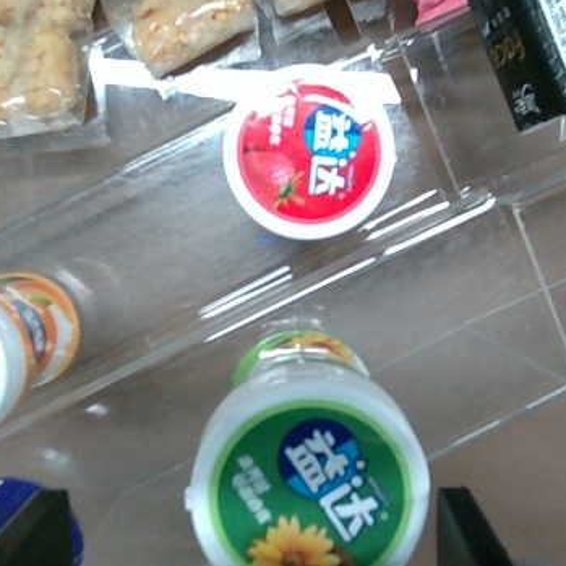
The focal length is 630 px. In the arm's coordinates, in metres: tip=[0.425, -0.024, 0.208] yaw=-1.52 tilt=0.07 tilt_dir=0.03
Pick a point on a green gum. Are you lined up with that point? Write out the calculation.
Green gum: at (308, 492)
Spot straight below the gripper: (259, 494)
Error right in the picture ≈ 0.011 m
Error up in the picture ≈ 0.006 m
Picture right, in the arm's axes = (cos(yaw), sin(yaw)) = (cos(-1.52), sin(-1.52)) = (0.051, -0.999)
Picture up, in the arm's axes = (-sin(yaw), cos(yaw)) = (0.999, 0.051)
Move = error right × picture right + error up × picture up = 0.011 × (0.051, -0.999) + 0.006 × (0.999, 0.051) = (0.007, -0.011) m
Target = tip + move = (0.425, -0.024) + (0.007, -0.011) = (0.432, -0.035) m
Distance to move = √(0.007² + (-0.011)²) = 0.013 m
Lined up (within 0.02 m)? 0.013 < 0.02, so yes
